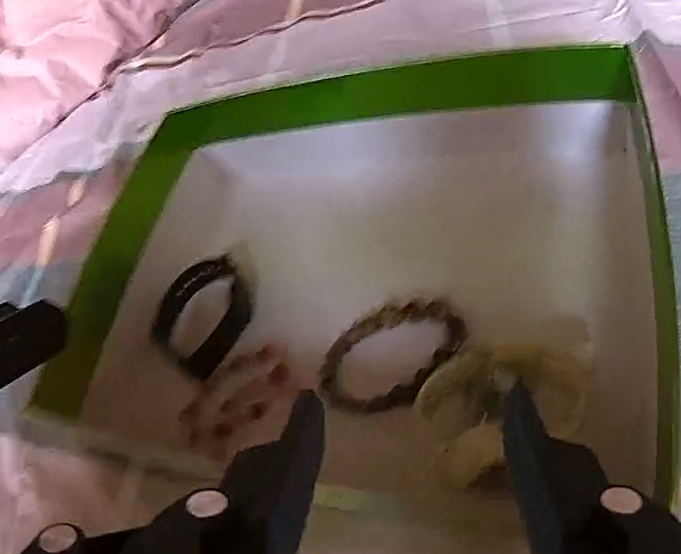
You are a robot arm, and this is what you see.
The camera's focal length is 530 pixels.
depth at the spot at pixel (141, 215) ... 0.30 m.
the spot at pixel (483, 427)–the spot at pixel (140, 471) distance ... 0.19 m.
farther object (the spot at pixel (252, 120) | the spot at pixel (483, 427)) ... The spot at pixel (252, 120).
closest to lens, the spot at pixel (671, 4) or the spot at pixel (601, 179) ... The spot at pixel (601, 179).
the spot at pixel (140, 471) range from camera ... 0.26 m.
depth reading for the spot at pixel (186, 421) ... 0.26 m.
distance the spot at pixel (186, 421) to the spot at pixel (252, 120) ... 0.17 m.
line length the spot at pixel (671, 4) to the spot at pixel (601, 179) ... 0.20 m.
